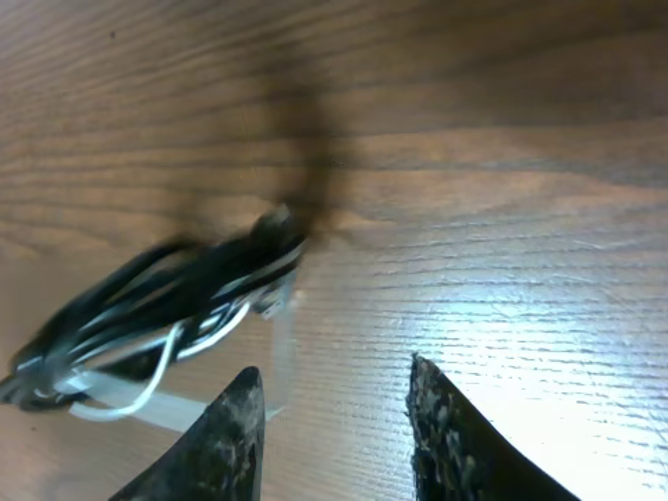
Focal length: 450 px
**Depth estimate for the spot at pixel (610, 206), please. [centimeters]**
14.5

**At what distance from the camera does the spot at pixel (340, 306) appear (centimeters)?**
20.4

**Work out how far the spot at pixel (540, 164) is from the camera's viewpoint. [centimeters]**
15.3

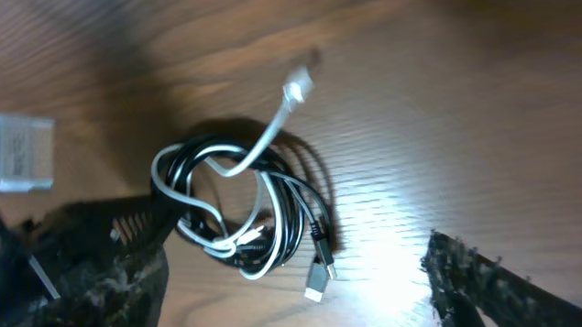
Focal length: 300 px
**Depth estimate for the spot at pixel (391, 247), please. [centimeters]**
20.8

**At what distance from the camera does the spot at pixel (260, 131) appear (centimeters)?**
21.6

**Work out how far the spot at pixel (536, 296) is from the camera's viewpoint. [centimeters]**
6.1

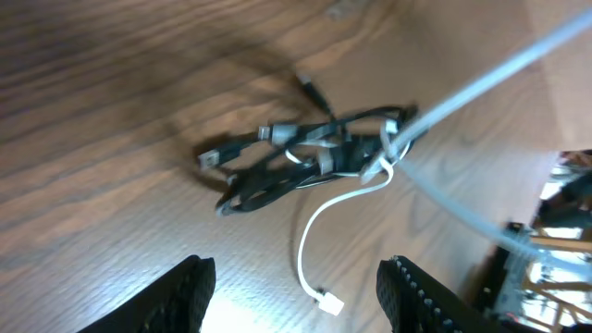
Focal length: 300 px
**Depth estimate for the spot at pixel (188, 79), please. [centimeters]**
21.5

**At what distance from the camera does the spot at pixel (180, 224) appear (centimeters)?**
20.8

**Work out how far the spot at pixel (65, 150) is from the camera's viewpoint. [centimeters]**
17.3

